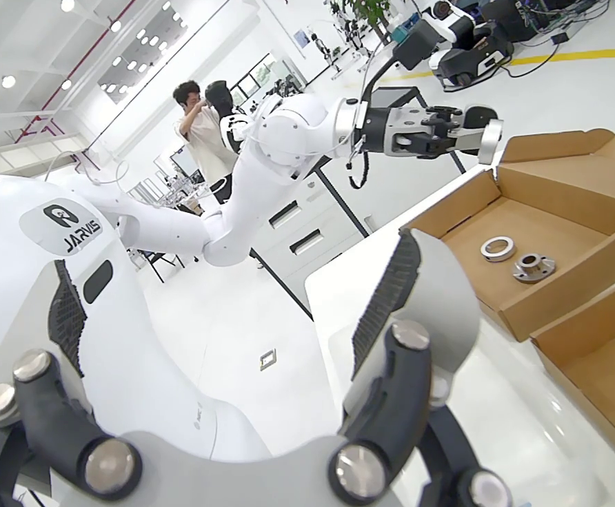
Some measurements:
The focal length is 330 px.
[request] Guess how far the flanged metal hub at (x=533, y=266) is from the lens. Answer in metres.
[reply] 0.552 metres.
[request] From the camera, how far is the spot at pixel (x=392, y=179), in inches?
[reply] 46.6 inches.
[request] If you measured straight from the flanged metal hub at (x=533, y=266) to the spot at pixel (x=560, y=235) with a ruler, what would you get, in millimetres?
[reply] 92 millimetres.
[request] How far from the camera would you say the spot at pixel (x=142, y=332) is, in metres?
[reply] 0.370 metres.
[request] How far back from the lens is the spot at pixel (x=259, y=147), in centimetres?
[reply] 47.9 centimetres.
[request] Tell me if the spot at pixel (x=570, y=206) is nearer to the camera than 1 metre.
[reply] Yep.
